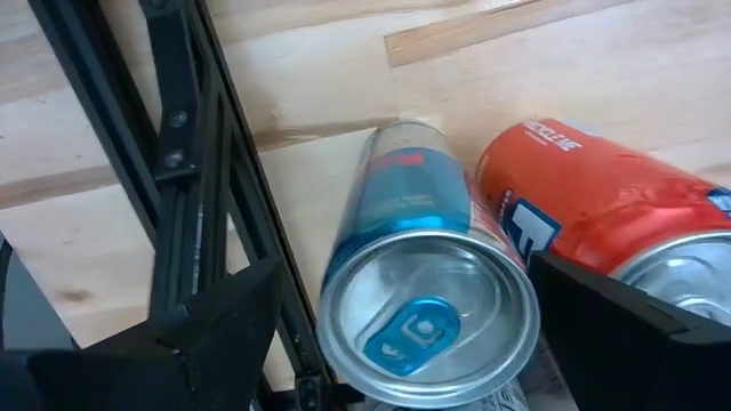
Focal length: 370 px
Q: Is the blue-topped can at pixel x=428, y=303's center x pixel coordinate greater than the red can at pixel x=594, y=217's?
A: No
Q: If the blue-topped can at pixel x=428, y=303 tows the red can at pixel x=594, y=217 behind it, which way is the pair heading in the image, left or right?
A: Left
